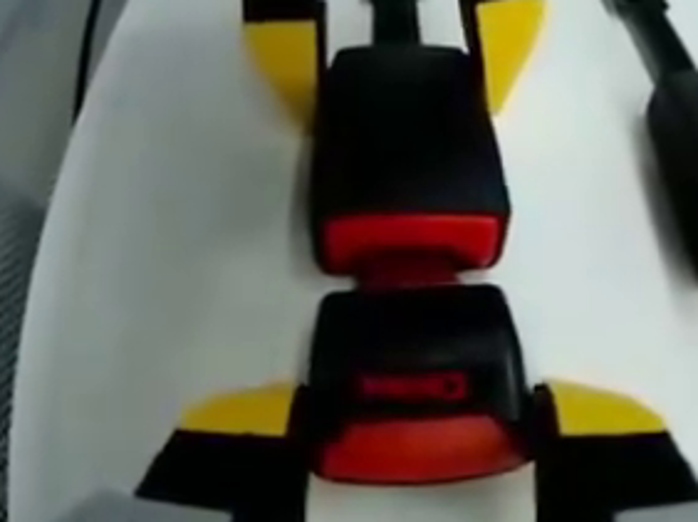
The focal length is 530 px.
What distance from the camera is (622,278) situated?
0.456 feet

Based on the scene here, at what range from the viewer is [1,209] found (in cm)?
17.7

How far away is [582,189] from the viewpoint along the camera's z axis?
0.153 meters

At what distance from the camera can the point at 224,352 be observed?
14.3 cm

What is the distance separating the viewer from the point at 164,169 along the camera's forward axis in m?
0.172

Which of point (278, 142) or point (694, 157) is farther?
point (278, 142)

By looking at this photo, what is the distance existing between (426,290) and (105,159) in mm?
127

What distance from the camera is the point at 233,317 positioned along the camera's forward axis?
0.147m

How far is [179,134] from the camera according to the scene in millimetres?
178

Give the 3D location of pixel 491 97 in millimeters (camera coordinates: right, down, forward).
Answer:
(43, -49, 149)

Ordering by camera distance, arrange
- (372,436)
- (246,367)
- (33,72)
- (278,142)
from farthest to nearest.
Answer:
1. (33,72)
2. (278,142)
3. (246,367)
4. (372,436)

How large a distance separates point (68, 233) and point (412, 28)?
14.5 centimetres

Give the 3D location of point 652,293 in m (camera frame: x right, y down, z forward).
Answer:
(0.088, 0.013, 0.136)

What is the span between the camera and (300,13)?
0.422ft

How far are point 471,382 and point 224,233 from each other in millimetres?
88

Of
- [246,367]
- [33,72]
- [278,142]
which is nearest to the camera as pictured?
[246,367]

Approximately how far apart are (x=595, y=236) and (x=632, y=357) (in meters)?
0.039

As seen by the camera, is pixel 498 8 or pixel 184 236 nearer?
pixel 498 8

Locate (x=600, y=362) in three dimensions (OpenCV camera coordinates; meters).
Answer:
(0.067, 0.030, 0.130)

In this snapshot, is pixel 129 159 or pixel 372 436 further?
pixel 129 159

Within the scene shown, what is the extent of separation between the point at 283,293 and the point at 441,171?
0.057 m

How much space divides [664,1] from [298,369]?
21.1 centimetres

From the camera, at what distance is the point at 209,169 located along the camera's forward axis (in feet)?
0.556
